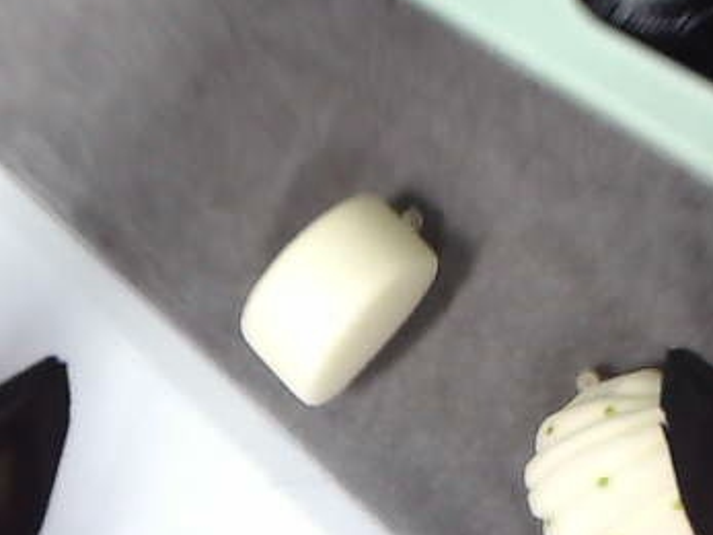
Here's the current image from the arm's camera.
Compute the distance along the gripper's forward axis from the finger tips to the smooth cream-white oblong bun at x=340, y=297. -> approximately 5.4 in
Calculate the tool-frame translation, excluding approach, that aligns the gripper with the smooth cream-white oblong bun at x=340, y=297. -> left: 0.3 in; down: 2.5 in
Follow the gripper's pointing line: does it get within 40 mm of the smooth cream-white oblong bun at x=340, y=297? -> no
